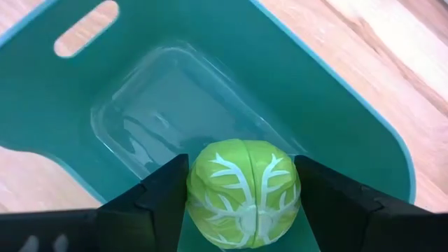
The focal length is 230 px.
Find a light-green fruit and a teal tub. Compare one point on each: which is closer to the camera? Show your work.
Light-green fruit: pixel (243, 184), depth ≈ 8.8 cm
Teal tub: pixel (197, 74), depth ≈ 14.1 cm
Comparison: 8.8 < 14.1
Closer to the camera: light-green fruit
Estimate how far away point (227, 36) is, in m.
0.115
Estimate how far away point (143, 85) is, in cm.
13.6
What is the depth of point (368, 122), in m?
0.096
